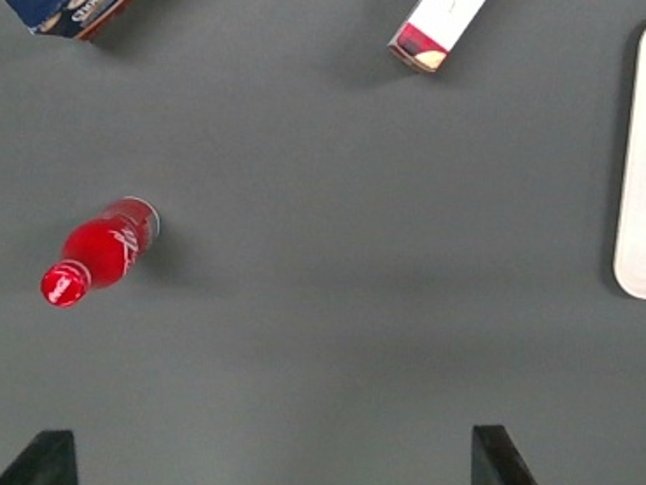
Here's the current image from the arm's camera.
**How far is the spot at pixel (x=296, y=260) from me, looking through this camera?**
64.2 centimeters

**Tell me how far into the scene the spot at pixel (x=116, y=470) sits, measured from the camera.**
69.4 centimeters

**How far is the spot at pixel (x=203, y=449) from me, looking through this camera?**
69.0 centimeters

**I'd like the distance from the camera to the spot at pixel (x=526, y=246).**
64.3 centimeters

